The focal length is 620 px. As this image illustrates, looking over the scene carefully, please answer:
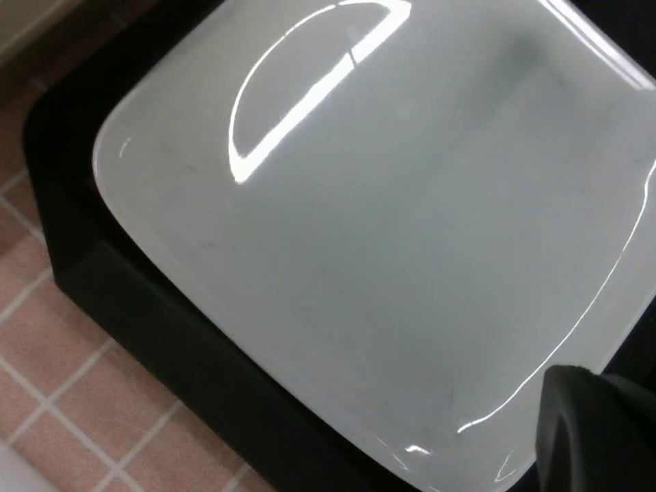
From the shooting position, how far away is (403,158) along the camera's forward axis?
29.5 centimetres

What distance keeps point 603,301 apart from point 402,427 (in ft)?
0.381

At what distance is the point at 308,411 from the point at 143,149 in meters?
0.134

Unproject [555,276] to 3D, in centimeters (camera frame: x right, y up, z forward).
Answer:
(11.1, -1.5, 29.6)

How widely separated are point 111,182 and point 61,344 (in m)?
0.070

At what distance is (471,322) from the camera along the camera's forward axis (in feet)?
0.938

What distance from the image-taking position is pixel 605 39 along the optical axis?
31.6cm

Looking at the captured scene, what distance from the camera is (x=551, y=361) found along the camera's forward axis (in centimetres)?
28.8

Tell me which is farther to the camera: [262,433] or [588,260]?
[588,260]

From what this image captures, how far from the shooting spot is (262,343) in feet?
0.874

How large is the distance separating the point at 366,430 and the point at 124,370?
0.106 m

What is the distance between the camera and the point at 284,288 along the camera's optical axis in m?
0.274

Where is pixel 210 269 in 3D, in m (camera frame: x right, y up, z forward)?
(-0.051, -0.010, 0.269)

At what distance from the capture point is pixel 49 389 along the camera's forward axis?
25.7 cm

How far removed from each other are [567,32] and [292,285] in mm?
195

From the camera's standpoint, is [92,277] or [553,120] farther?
[553,120]

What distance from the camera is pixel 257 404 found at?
0.850ft

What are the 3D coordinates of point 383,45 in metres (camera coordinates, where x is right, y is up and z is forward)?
(0.027, 0.098, 0.302)

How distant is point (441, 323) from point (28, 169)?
19.1cm

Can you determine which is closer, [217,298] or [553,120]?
[217,298]

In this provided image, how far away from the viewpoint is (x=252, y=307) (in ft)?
0.883
